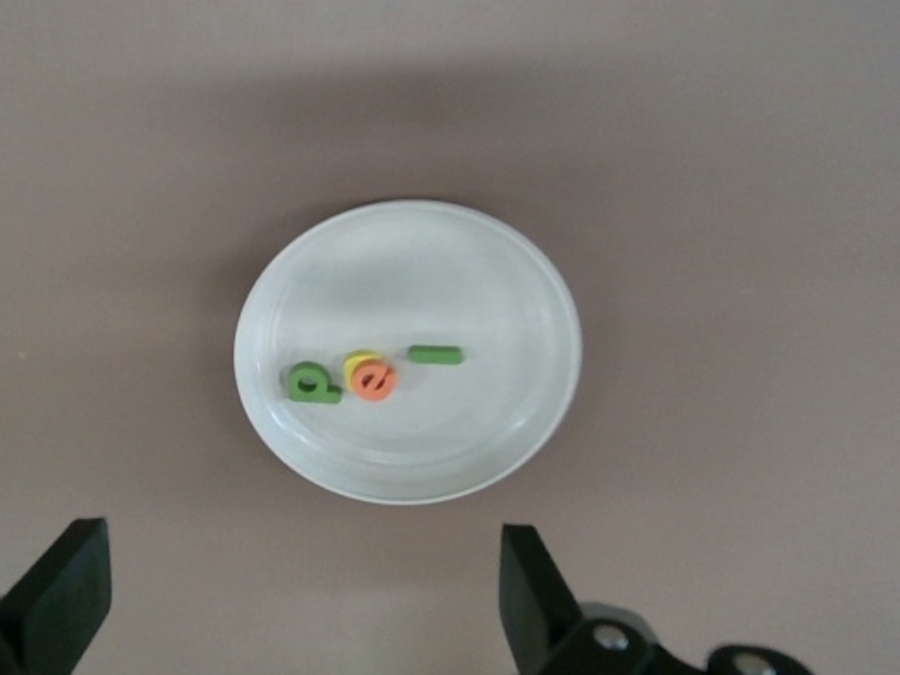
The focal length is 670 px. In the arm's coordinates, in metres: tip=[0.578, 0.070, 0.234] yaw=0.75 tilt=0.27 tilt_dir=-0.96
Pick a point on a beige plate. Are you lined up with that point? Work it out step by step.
Beige plate: at (488, 292)
Spot straight below the gripper: (346, 249)
Error right in the image ~ 0.082 m
Error up in the image ~ -0.026 m
Image right, in the arm's axes = (cos(yaw), sin(yaw)) = (cos(0.75), sin(0.75)) = (0.732, 0.682)
Image up, in the arm's axes = (-sin(yaw), cos(yaw)) = (-0.682, 0.732)
Move = error right * image right + error up * image up = 0.082 * (0.732, 0.682) + (-0.026) * (-0.682, 0.732) = (0.078, 0.037) m
Goal = tip + move = (0.578, 0.070) + (0.078, 0.037) = (0.656, 0.107) m
Distance to move = sqrt(0.078**2 + 0.037**2) = 0.086 m
Lined up (within 0.02 m)? 0.086 >= 0.02, so no
